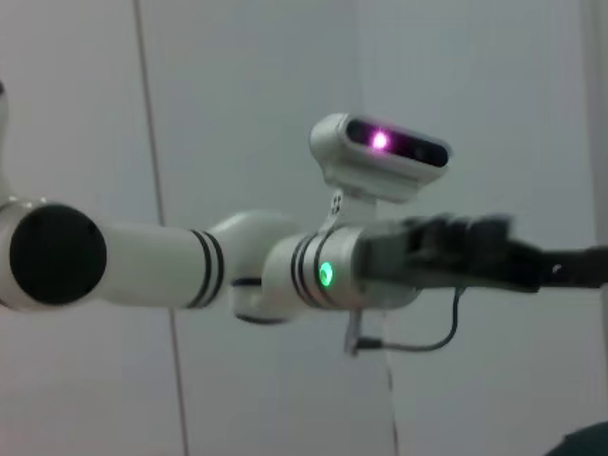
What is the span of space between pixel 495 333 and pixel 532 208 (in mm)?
204

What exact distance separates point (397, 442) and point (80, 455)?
49.9 cm

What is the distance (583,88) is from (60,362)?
2.992ft

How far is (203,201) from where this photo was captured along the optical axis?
1.361 m

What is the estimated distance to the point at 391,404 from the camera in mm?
1348

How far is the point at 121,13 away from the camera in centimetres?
131.5

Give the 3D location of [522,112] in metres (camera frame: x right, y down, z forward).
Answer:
(0.336, -0.178, 1.312)

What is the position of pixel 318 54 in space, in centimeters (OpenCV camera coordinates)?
(2.4, -27.0, 134.4)

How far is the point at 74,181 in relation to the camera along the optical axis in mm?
1335

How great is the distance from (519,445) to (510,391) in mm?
86

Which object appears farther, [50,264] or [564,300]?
[564,300]

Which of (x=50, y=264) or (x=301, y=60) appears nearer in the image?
(x=50, y=264)

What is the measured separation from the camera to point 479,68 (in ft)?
4.322

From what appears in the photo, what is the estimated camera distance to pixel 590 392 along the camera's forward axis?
1319 mm

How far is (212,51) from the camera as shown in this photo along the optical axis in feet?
4.402

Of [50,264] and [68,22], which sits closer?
[50,264]

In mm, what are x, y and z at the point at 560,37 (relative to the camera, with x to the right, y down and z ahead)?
(389, -289, 1295)

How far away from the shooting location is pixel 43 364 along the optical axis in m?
1.373

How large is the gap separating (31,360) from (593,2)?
1.020m

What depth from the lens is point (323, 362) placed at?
4.439 ft

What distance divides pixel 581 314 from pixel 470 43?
45.4 cm
